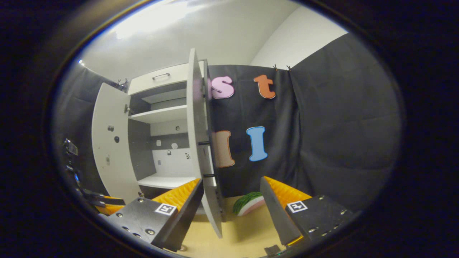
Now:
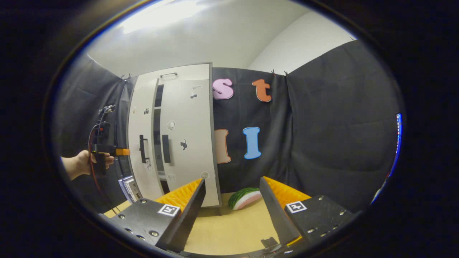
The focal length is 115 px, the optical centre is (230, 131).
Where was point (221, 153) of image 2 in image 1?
[224, 156]
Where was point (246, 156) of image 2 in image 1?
[251, 158]
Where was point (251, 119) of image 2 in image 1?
[255, 118]
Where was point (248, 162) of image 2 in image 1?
[254, 165]
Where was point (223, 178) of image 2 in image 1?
[227, 183]
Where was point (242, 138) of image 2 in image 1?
[246, 139]
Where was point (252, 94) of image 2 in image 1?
[254, 91]
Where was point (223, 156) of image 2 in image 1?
[226, 159]
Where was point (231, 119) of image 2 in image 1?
[233, 119]
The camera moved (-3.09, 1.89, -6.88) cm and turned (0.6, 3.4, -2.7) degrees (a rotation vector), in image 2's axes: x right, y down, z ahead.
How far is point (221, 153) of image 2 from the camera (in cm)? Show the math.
Match in image 1: (224, 156)
Lens distortion: small
Without the rotation = (224, 156) rotated by (-0.6, -3.4, 2.7) degrees = (216, 157)
Parallax in x = 216 - 221 = -5 px, too small to triangulate
Depth by eye ~ 89.7 cm
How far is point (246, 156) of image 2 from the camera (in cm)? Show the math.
Match in image 1: (251, 158)
Lens distortion: too large to triangulate
Depth by eye ~ 93.8 cm
